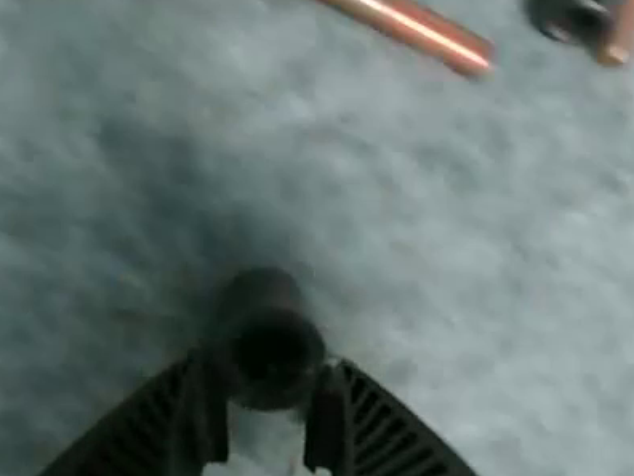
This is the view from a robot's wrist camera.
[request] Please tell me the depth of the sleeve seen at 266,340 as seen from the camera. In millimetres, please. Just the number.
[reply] 118
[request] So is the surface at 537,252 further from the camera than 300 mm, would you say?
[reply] Nope.
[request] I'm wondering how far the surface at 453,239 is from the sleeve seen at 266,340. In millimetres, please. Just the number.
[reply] 56
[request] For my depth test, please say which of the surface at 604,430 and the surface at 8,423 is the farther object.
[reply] surface at 604,430
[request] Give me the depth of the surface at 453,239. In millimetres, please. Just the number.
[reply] 155
